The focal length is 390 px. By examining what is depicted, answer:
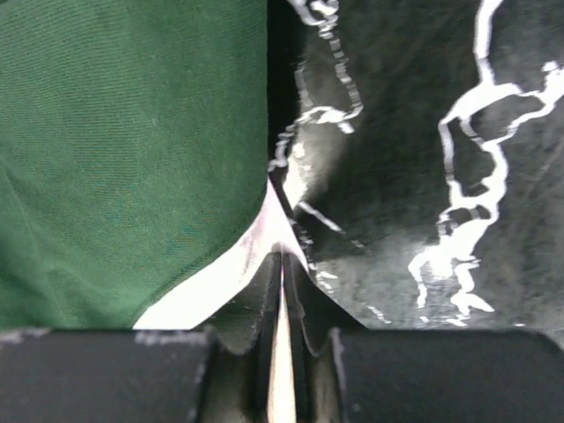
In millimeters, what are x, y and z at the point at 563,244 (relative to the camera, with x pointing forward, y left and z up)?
(121, -88, -10)

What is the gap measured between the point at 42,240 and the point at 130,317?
0.048 m

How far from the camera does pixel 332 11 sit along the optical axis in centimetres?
10.9

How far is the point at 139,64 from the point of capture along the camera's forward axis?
0.104m

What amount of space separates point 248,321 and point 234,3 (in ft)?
0.255

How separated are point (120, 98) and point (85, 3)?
2.4cm

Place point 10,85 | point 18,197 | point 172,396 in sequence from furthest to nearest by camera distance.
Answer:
point 18,197 > point 10,85 > point 172,396

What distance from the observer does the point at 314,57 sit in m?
0.117

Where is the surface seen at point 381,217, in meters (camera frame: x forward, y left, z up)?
(0.135, -0.034, -0.002)

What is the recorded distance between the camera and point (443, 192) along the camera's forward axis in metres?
0.124

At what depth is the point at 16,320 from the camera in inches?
8.04

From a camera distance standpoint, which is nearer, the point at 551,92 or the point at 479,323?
the point at 551,92

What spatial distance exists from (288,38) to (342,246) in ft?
0.239

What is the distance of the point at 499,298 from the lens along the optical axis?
5.34 inches

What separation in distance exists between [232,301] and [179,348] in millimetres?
65

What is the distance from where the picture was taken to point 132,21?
99 mm

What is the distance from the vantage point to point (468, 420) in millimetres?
30

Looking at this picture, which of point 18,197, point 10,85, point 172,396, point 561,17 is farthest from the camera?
point 18,197

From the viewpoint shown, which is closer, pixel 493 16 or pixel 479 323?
pixel 493 16

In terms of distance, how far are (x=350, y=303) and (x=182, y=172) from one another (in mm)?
83

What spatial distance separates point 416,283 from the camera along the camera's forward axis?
14.3 centimetres

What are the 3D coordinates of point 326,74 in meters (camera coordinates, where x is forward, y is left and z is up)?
(0.118, -0.013, 0.041)

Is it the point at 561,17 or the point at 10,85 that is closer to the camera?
the point at 561,17
